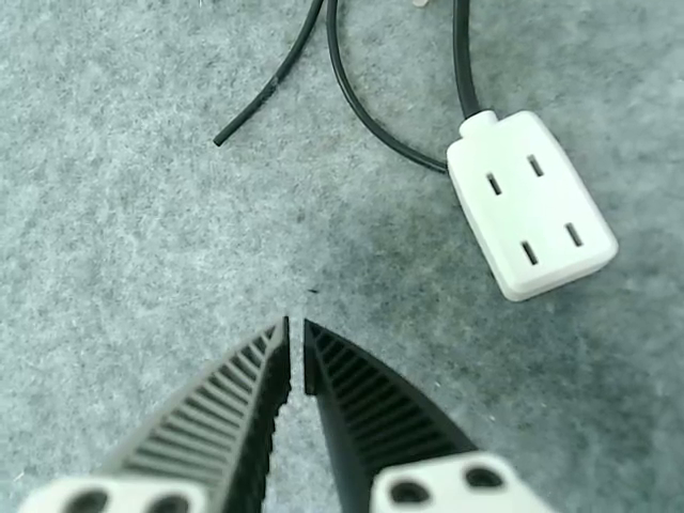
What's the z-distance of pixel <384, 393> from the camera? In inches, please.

3.8 inches

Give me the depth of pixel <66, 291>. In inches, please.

7.8 inches

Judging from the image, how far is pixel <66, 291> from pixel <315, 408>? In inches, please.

4.5 inches

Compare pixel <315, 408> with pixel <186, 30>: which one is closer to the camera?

pixel <315, 408>

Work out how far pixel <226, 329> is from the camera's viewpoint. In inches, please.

6.9 inches

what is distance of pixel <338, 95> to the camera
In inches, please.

6.9 inches

